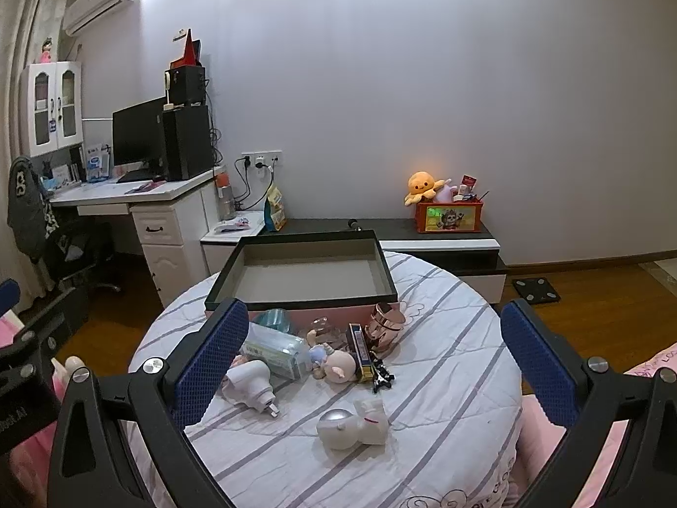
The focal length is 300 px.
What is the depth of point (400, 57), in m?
1.403
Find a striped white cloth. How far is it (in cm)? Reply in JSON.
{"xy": [453, 398], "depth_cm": 28.9}
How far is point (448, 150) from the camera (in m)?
1.564
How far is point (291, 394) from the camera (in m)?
0.300
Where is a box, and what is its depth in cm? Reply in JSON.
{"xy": [461, 217], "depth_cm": 145.4}
